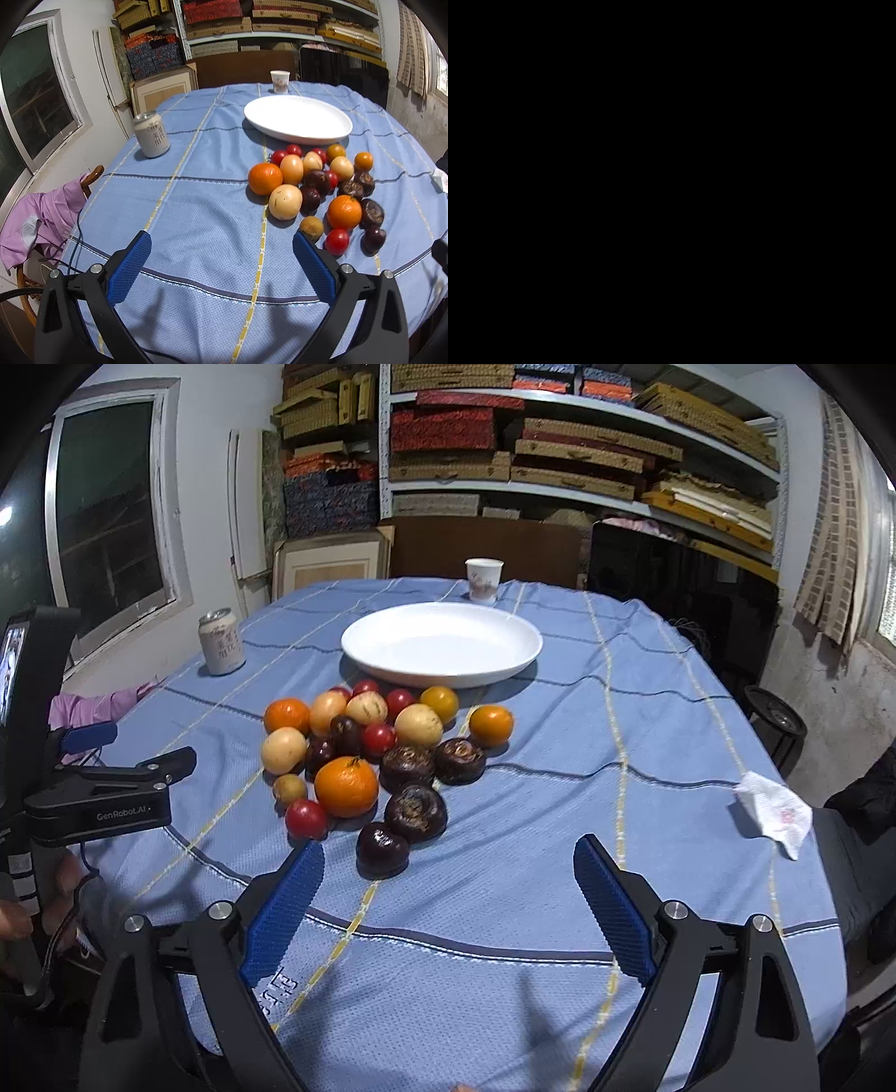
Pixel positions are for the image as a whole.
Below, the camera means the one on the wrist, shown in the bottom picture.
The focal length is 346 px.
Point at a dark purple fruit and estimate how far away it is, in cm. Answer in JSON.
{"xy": [382, 848], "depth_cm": 19.9}
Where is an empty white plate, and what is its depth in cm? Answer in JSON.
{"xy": [443, 644], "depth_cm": 46.8}
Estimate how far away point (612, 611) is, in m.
0.66
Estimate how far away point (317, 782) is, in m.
0.23
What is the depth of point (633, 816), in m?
0.24
